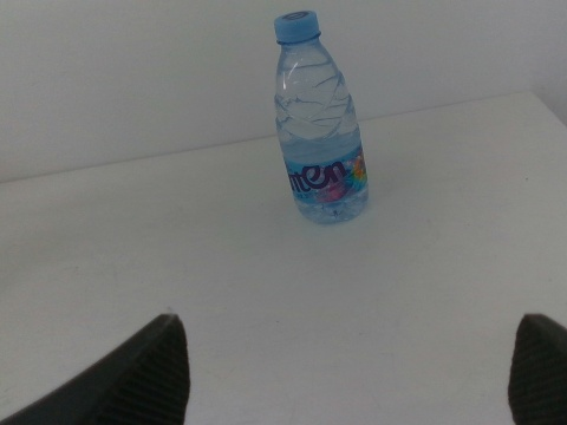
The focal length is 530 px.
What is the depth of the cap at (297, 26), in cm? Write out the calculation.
Physical size ≈ 3.0 cm
Edge pixels: (275, 31), (317, 23)
Apparent size = √((317 − 275)² + (31 − 23)²) = 43 px
Distance = focal length × physical size / apparent size = 530 × 3.0 / 43 = 37.0 cm
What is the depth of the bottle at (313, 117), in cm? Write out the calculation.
Physical size ≈ 6.3 cm
Edge pixels: (277, 126), (354, 108)
Apparent size = √((354 − 277)² + (126 − 108)²) = 79 px
Distance = focal length × physical size / apparent size = 530 × 6.3 / 79 = 42.3 cm
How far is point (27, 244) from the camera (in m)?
0.523
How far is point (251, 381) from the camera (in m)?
0.328
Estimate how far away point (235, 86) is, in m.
0.626
